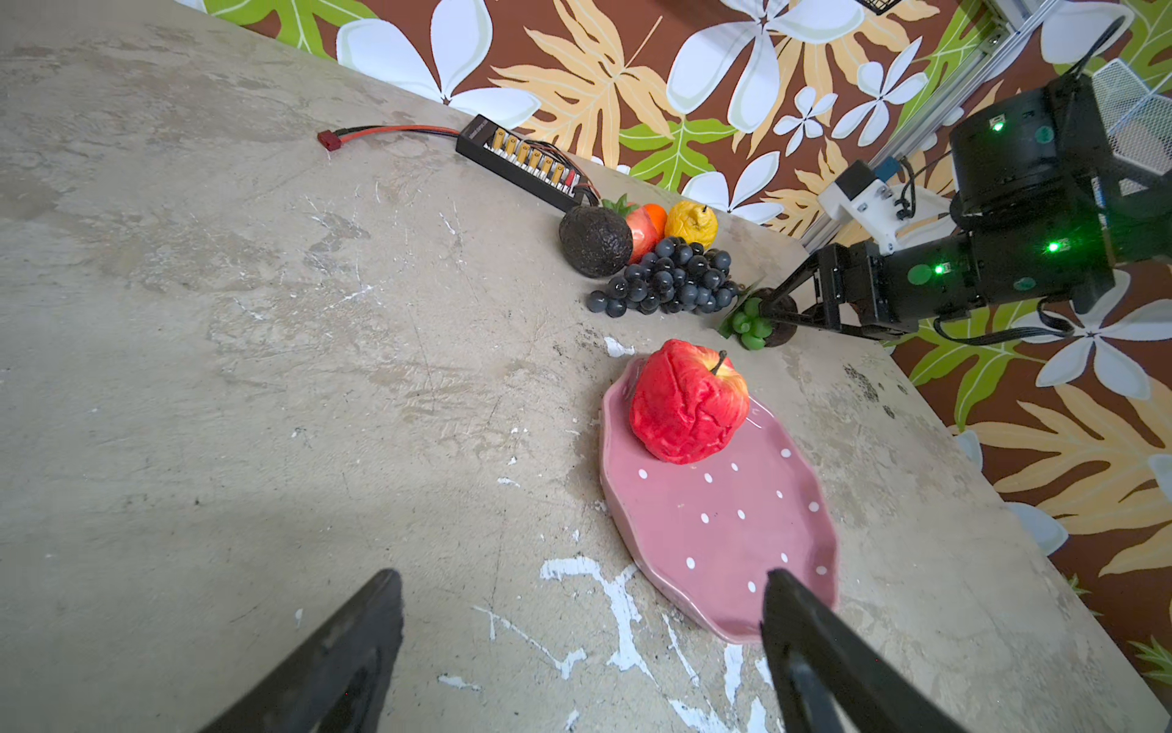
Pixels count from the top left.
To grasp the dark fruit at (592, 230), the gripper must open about 6.5 centimeters.
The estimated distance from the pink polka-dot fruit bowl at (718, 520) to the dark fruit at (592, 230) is 23.5 centimeters.
